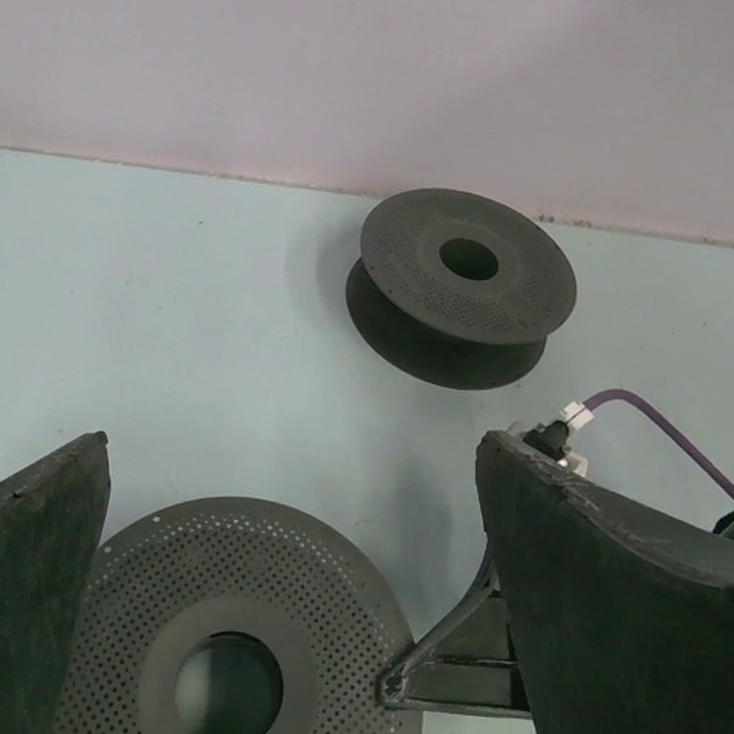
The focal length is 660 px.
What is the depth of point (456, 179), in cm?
73.9
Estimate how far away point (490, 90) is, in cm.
66.2
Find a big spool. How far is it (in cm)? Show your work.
Location: (459, 289)
Endpoints: (361, 242), (547, 335)
Apparent size = √((547 − 361)² + (335 − 242)²) = 208 px
True size ≈ 17.5 cm
Distance from the camera = focal length × true size ÷ apparent size = 660 × 17.5 ÷ 208 = 55.5 cm
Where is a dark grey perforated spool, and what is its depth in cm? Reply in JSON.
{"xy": [225, 557], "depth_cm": 38.1}
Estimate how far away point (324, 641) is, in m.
0.36
